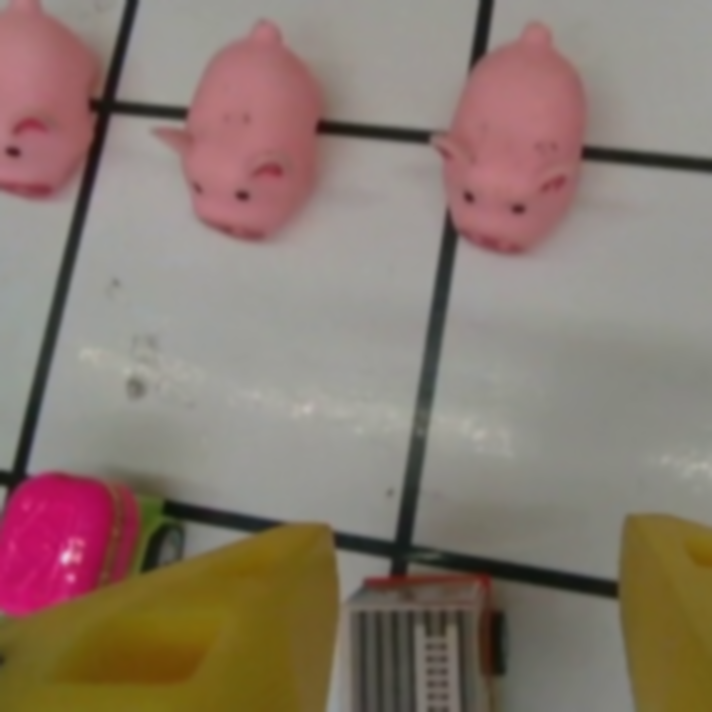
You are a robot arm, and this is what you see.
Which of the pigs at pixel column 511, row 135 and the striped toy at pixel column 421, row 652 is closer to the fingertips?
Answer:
striped toy
